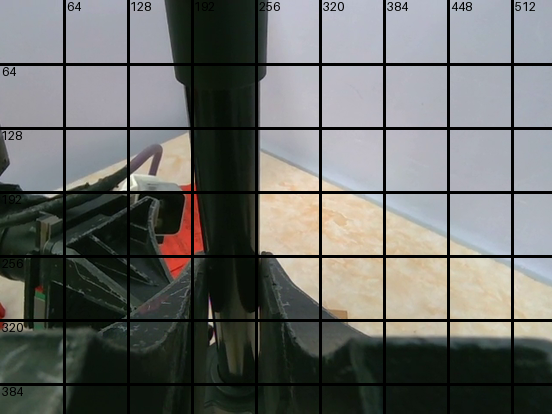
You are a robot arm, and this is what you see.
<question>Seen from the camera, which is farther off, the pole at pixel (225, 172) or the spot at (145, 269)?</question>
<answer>The spot at (145, 269).</answer>
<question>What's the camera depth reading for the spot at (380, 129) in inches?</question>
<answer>26.3 in.</answer>
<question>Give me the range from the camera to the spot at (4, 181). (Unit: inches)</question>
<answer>27.0 in.</answer>
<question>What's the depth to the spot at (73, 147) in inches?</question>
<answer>30.1 in.</answer>
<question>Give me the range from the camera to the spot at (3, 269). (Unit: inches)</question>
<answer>8.6 in.</answer>
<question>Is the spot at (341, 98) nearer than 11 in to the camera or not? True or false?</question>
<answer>False.</answer>
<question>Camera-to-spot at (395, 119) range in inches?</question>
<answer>25.3 in.</answer>
